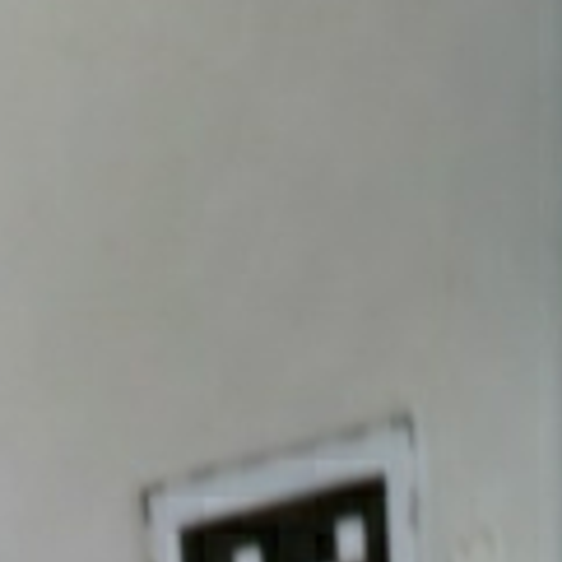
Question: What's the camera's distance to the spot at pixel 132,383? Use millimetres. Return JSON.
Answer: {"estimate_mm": 68}

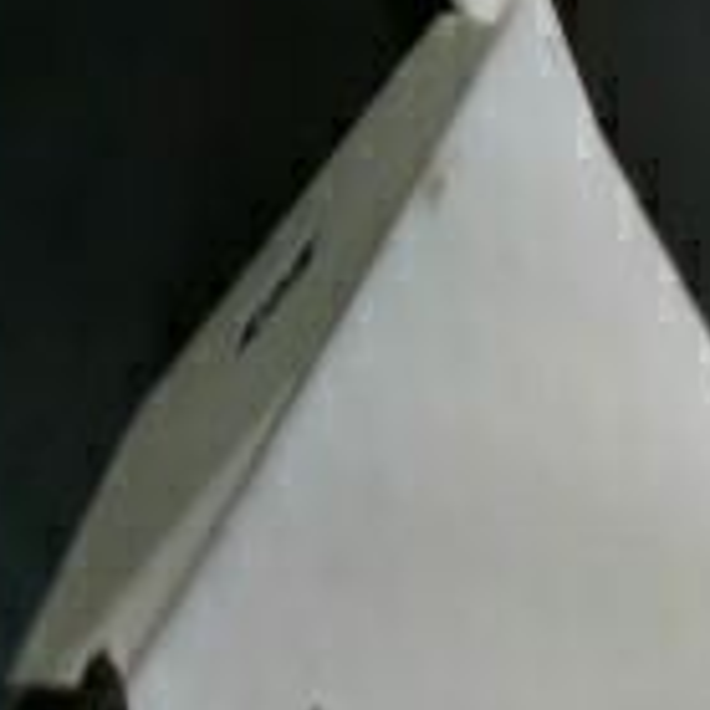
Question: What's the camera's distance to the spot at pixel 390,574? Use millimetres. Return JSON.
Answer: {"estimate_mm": 89}

